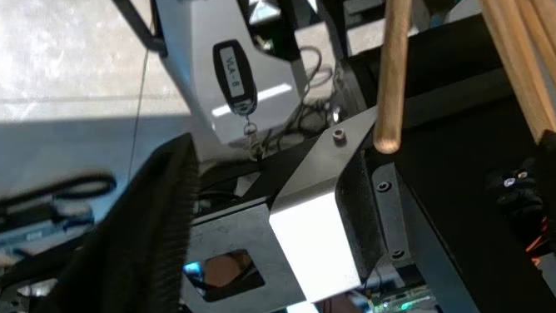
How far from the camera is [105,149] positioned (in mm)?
1325

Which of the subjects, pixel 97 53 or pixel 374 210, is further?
pixel 97 53

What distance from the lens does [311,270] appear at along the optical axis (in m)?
0.438

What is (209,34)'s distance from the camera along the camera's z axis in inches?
26.74

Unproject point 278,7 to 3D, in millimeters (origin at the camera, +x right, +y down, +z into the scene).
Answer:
(0, -196, 723)

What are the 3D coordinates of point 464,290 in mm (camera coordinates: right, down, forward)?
(110, 80, 306)

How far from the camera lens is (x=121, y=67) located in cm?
110.1

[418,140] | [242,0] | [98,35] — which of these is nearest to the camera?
[418,140]

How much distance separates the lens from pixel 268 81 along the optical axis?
78.6 centimetres

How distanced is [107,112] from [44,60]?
0.201 meters

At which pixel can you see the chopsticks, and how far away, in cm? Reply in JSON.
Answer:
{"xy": [498, 1], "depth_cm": 17.9}

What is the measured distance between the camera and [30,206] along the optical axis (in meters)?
1.435

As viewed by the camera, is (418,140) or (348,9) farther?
(348,9)

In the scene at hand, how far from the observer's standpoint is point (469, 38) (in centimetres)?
45.5

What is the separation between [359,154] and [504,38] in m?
0.226

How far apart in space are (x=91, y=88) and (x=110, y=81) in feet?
0.135

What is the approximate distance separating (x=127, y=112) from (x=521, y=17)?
112.5cm

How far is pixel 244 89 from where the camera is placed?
1.433 feet
